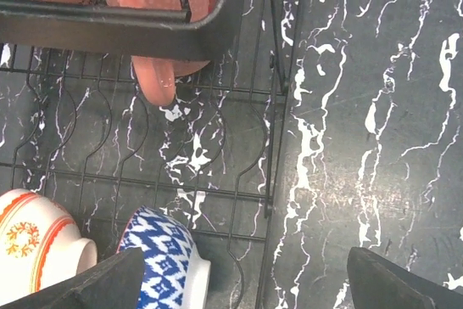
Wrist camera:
The axial distance from the jaws to the blue-patterned bowl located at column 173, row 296 is 2.7 cm.
In this image, the dish rack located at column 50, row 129 sits on the gripper's left.
